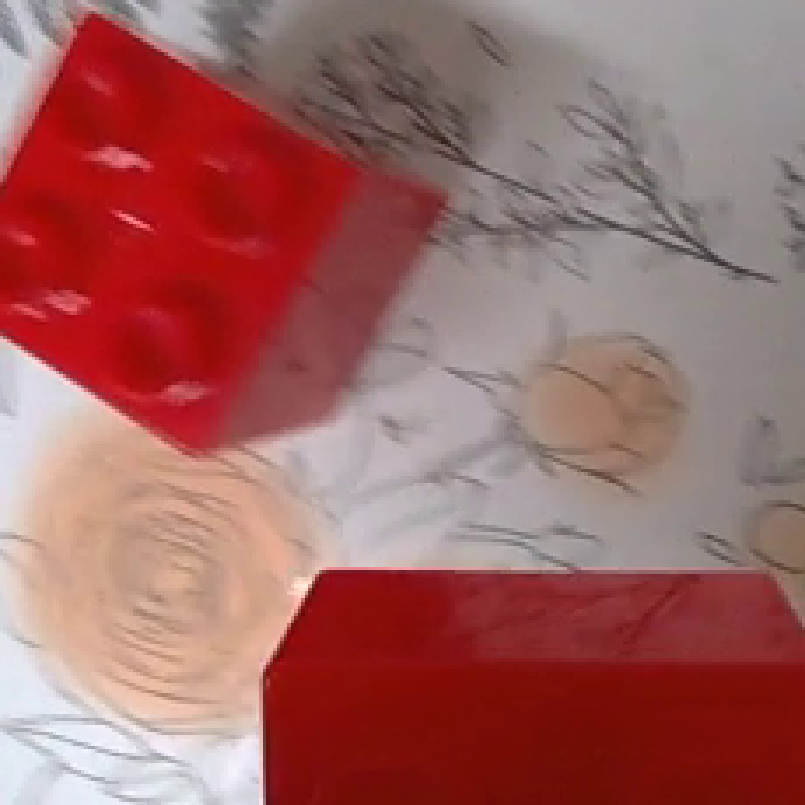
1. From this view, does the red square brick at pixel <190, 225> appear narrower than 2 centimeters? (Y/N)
N.
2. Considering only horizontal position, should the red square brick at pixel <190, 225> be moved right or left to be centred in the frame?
Right.
